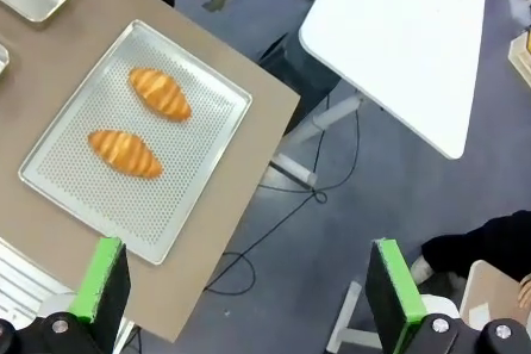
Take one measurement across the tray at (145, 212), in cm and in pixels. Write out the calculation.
Physical size: about 30.7 cm
Opposite edges: (73, 95), (205, 183)
Apparent size = sqrt((205 - 73)^2 + (183 - 95)^2) = 159 px
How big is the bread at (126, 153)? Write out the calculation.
Physical size: about 12.4 cm
Opposite edges: (103, 130), (151, 178)
Apparent size = sqrt((151 - 103)^2 + (178 - 130)^2) = 68 px
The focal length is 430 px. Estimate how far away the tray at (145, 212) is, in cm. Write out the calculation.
Distance from the camera = focal length * physical size / apparent size = 430 * 30.7 / 159 = 83.0 cm
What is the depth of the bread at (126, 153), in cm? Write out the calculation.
Distance from the camera = focal length * physical size / apparent size = 430 * 12.4 / 68 = 78.4 cm
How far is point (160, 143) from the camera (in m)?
0.821
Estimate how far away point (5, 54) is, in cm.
70.6
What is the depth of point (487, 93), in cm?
270.9
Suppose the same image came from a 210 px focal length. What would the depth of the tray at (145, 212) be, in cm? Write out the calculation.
Distance from the camera = focal length * physical size / apparent size = 210 * 30.7 / 159 = 40.5 cm
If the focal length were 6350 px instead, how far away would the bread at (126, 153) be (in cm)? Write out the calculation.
Distance from the camera = focal length * physical size / apparent size = 6350 * 12.4 / 68 = 1157.9 cm
